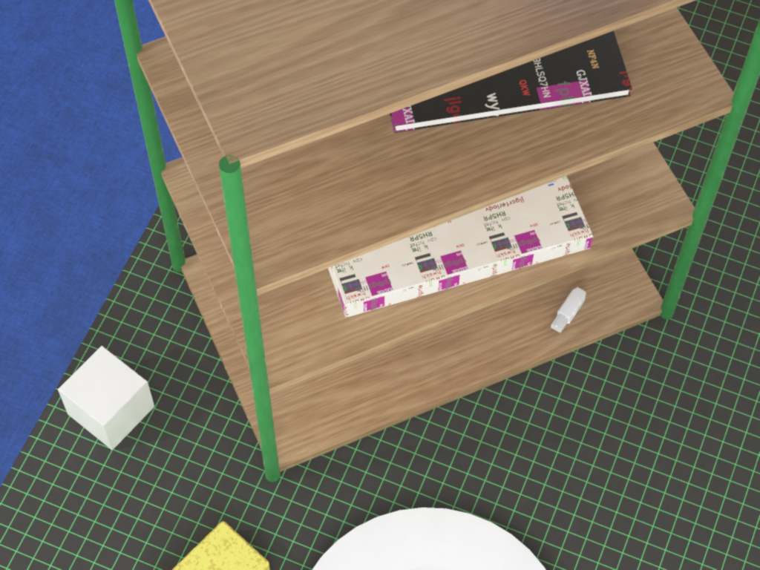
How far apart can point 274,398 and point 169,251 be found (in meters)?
0.190

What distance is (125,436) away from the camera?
5.229 ft

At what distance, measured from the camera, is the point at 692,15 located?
184.4cm

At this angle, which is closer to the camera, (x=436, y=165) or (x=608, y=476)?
(x=436, y=165)

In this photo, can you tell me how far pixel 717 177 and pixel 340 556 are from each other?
49.3cm

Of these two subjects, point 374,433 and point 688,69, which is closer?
point 688,69

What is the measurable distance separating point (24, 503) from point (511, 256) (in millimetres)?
529

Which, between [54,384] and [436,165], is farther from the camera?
[54,384]

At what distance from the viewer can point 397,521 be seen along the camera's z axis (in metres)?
1.538

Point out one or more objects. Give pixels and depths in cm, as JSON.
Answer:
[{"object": "plug", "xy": [568, 309], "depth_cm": 163.7}]

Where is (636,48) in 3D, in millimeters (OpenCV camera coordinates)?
(215, -198, 1358)

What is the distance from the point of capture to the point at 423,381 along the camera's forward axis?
5.292ft

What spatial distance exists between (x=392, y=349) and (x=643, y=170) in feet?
1.025

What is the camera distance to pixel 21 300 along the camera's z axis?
8.534 ft

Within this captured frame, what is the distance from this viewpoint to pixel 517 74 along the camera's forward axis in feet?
4.368

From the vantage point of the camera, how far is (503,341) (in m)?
1.635

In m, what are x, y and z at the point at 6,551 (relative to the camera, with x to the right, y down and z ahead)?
(-0.354, 0.253, 1.537)

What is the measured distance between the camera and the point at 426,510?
1.543m
